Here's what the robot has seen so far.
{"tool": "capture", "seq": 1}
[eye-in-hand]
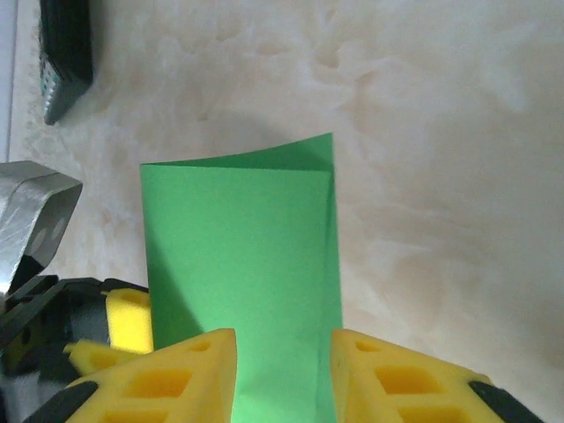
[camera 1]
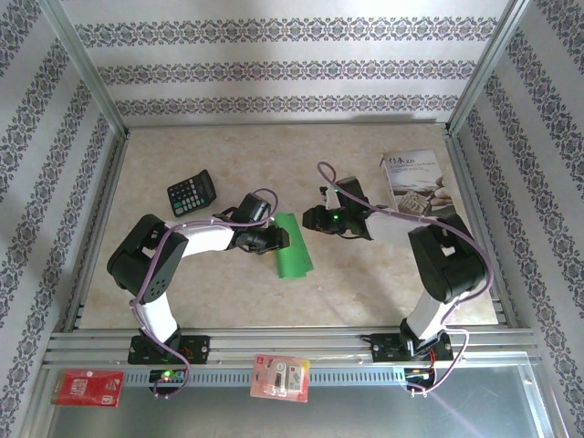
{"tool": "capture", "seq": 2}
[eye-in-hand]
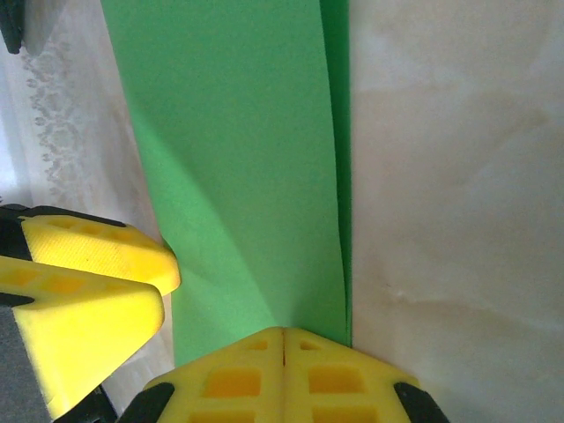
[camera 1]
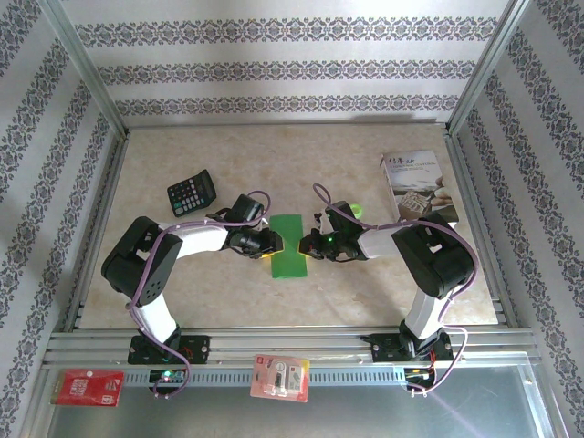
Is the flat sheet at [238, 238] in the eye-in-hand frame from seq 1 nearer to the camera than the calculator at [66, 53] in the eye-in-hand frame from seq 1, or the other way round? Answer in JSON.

{"answer": "flat sheet"}

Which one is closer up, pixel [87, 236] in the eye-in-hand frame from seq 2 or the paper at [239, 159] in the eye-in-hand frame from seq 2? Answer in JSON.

{"answer": "paper at [239, 159] in the eye-in-hand frame from seq 2"}

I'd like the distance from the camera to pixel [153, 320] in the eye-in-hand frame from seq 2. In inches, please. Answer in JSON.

{"answer_in": 4.4}

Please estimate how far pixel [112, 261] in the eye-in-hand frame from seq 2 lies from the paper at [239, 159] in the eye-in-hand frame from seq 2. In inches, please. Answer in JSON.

{"answer_in": 3.2}

